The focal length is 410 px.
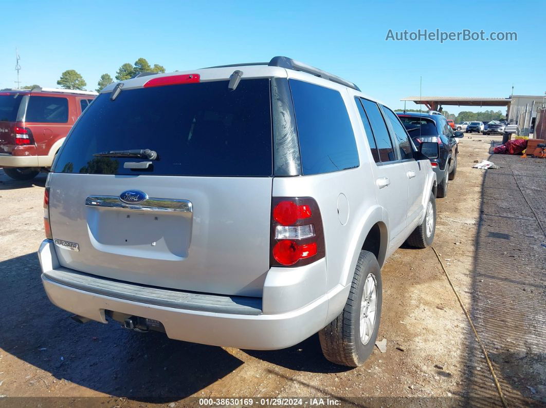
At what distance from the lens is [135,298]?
229 centimetres

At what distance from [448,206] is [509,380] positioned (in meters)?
6.10

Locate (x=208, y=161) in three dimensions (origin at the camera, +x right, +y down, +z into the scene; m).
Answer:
(-0.35, -0.24, 2.25)

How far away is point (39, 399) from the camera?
8.67ft

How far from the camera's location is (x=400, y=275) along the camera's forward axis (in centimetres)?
466

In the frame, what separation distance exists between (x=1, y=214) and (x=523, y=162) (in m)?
17.0

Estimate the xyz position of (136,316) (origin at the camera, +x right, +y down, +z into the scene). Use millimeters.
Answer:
(-790, 654, 2357)

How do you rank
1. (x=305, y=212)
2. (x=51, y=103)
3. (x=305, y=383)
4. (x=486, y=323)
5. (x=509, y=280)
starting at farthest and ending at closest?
(x=51, y=103), (x=509, y=280), (x=486, y=323), (x=305, y=383), (x=305, y=212)

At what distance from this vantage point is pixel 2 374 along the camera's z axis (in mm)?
2904

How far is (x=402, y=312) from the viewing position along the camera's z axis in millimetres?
3764

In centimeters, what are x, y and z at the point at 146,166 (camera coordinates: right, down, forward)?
(-73, -22, 235)

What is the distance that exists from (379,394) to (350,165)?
1521mm

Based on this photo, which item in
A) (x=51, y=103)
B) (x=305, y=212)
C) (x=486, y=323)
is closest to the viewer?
(x=305, y=212)

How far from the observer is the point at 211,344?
221 centimetres

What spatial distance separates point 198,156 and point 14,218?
244 inches

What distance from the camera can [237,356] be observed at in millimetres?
3104

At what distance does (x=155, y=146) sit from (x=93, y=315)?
43.4 inches

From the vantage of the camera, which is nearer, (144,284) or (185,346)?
(144,284)

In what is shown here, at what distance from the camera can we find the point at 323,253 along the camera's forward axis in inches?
88.3

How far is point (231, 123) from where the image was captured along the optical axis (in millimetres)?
2299

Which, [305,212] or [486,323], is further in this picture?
[486,323]

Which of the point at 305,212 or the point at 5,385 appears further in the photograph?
the point at 5,385

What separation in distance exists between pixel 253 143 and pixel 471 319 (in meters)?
2.69
